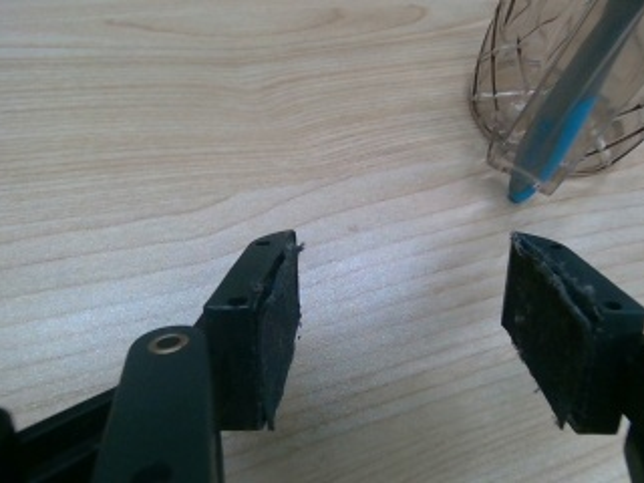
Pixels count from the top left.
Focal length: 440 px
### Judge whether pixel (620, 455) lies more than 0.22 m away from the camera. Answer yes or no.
No.

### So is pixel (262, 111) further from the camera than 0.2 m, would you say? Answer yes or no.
No.

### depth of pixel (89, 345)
0.119 m.

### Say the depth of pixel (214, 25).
0.188 m.

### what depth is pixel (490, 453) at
0.110 m.

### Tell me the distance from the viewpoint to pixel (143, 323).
0.122 m.

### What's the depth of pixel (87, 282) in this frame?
0.127 m.

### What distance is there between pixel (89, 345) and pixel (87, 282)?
0.018 m.

